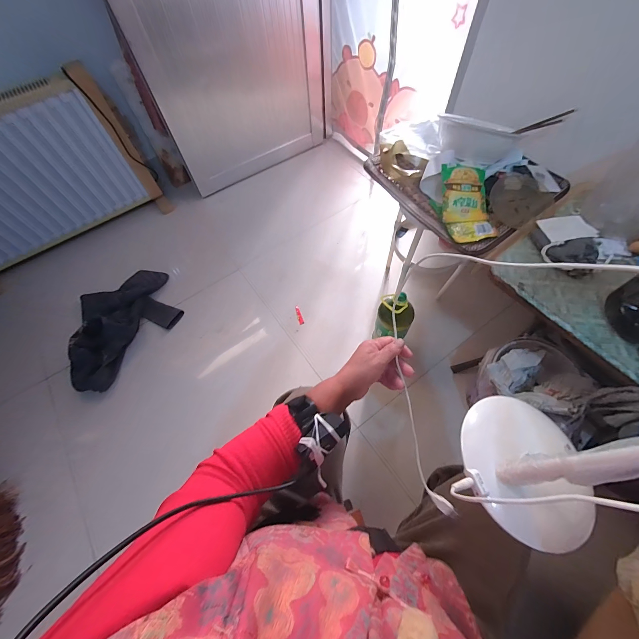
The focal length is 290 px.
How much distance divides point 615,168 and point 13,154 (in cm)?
190.4

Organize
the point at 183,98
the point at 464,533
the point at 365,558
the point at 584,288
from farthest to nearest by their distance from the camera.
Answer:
1. the point at 183,98
2. the point at 584,288
3. the point at 464,533
4. the point at 365,558

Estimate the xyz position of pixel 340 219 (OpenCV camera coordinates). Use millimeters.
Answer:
(99, -480, 1409)

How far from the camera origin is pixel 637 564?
0.547 m

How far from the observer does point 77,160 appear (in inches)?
48.13

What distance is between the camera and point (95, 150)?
1.247 meters

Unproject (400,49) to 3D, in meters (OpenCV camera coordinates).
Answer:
(0.311, -1.035, 1.121)

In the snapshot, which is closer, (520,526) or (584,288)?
(520,526)

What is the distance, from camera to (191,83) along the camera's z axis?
3.873 feet

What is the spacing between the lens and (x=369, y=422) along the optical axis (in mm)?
944

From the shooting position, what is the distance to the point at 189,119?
1.259 metres

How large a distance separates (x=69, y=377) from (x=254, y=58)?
148.0cm

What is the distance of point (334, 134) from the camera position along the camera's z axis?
168.1cm

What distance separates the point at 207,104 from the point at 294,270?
0.820 m

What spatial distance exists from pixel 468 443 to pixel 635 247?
0.667 m

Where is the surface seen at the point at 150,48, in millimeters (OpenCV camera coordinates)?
(-587, -942, 1016)

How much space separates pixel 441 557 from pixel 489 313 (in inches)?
32.21

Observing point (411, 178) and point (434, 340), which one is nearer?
point (411, 178)

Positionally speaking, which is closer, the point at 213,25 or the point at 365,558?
the point at 365,558

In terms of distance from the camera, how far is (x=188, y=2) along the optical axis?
1.000 m

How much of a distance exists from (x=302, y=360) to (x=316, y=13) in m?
1.446

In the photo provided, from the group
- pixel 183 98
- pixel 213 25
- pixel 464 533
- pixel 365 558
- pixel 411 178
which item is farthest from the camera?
pixel 183 98

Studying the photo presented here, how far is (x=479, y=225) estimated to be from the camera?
66.9 cm
